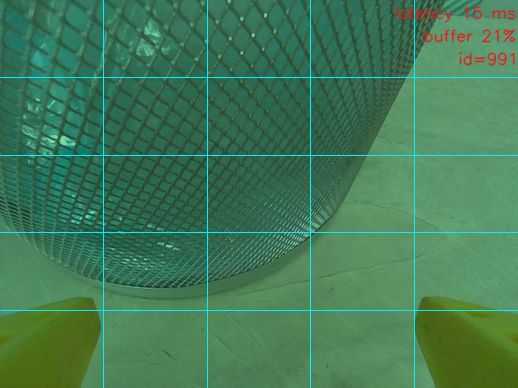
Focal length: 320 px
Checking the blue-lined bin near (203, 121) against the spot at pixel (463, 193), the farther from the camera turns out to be the spot at pixel (463, 193).
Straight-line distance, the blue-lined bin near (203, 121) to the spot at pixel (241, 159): 0.7 inches.
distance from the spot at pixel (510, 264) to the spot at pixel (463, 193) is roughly 1.9 inches
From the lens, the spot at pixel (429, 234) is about 6.9 inches away.
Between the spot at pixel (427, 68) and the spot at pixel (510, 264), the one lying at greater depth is the spot at pixel (427, 68).
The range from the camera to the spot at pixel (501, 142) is 8.7 inches.
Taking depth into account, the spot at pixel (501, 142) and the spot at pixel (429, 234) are 4.2 inches apart.
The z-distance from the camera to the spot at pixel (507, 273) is 6.4 inches.
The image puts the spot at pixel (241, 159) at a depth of 3.6 inches.
